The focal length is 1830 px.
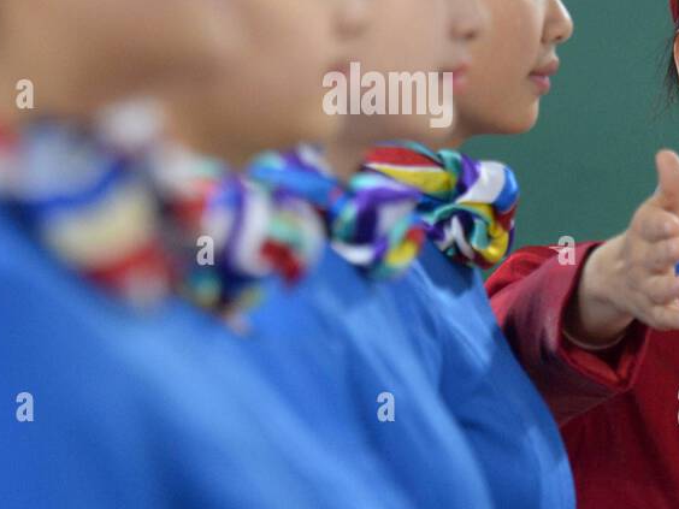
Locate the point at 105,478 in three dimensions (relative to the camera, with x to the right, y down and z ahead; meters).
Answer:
(-0.11, 0.11, 0.90)

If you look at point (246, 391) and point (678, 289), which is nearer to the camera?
point (246, 391)

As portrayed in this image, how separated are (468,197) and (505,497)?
9.6 inches

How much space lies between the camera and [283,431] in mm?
1040

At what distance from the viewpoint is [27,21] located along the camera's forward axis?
0.90 metres

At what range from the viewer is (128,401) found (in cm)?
91

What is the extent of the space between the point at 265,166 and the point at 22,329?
1.30 feet

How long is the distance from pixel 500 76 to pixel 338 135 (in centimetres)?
23

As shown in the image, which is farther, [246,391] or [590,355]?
[590,355]

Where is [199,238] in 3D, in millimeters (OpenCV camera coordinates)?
(-73, -8, 956)

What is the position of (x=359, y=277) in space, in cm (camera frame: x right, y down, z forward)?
(1, 2, 133)

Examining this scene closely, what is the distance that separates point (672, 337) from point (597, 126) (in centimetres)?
69

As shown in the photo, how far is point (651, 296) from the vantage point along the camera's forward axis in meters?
1.47

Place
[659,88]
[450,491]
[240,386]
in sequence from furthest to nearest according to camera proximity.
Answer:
1. [659,88]
2. [450,491]
3. [240,386]

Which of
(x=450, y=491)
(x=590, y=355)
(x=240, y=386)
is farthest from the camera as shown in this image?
(x=590, y=355)

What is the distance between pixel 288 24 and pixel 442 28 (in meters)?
0.27

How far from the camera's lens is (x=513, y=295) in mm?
1675

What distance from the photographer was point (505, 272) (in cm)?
180

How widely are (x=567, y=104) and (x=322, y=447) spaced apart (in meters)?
1.33

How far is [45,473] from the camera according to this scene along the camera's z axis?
34.9 inches

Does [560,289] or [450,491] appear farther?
[560,289]

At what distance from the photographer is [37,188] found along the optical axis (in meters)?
0.88

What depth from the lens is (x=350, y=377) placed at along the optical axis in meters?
1.27
